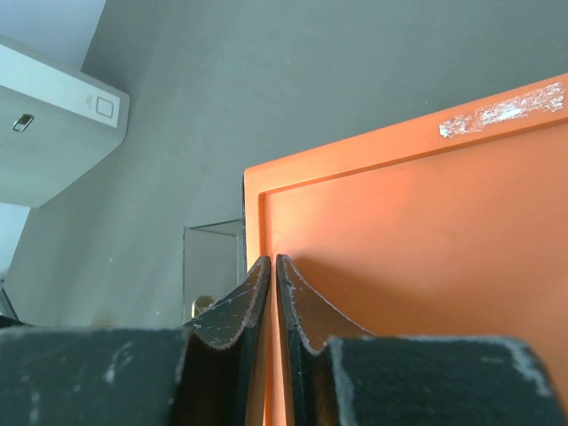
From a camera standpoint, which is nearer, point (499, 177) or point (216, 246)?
point (499, 177)

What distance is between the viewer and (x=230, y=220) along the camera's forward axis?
35.0 cm

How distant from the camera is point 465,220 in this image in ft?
0.388

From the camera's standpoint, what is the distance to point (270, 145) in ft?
1.104

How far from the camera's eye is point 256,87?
355 mm

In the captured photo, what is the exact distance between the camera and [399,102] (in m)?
0.270

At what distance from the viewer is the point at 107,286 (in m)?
0.457

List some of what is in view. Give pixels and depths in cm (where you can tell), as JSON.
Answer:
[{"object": "orange drawer box", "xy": [417, 231], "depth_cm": 12.7}, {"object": "large grey ring binder", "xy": [53, 133]}]

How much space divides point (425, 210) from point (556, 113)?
48 mm

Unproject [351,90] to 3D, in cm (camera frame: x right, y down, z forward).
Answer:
(5.7, -10.7, 29.5)

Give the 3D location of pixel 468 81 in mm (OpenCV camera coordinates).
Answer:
(130, -95, 243)

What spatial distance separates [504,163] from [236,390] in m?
0.109

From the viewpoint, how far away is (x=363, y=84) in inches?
11.37

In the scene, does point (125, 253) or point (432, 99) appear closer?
point (432, 99)

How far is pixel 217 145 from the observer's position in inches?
14.78

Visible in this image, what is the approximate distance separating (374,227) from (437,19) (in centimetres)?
21.4

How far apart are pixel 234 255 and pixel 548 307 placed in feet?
0.889
